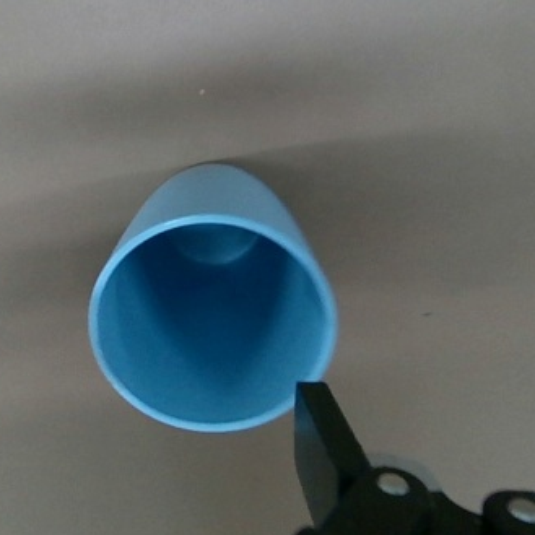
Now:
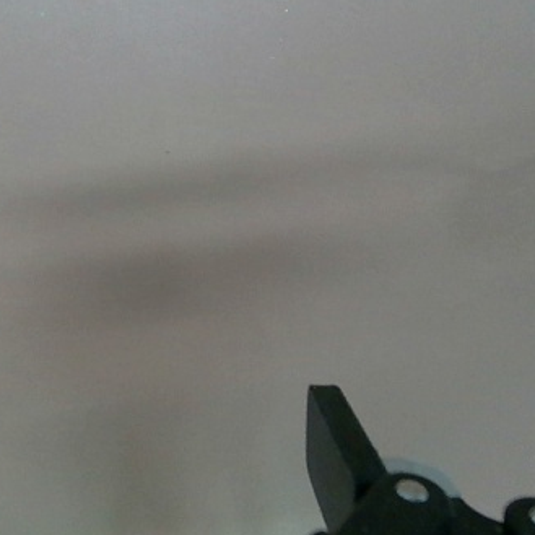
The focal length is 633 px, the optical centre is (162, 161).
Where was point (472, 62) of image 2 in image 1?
out of view
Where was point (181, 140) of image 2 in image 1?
[446, 305]
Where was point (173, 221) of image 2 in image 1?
[425, 428]
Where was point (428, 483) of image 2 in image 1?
on the gripper
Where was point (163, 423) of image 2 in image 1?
out of view
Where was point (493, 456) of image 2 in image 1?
out of view
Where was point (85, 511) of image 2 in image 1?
out of view
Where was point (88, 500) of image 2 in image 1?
out of view
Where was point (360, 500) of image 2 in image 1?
on the gripper
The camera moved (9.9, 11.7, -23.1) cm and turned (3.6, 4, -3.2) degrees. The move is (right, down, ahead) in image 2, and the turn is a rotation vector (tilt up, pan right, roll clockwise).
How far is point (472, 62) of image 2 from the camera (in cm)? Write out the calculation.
In image 1: out of view, so can't triangulate
Estimated depth: about 53.1 cm
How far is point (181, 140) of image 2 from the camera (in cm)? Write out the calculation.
In image 1: (446, 305)
Lens distortion: small
Corrected for the turn = (446, 305) rotated by (-3.6, -4, 3.2) degrees = (389, 357)
Disparity in y = 357 - 140 = 217 px
Pixels from centre = 357 - 161 = 196 px
Depth = (focal length * move down - pixels from centre * move ahead) / disparity = (633 * 11.7 - 196 * (-23.1)) / 217 = (7406.1 - (-4527.6)) / 217 = 11933.7 / 217 = 55.0 cm
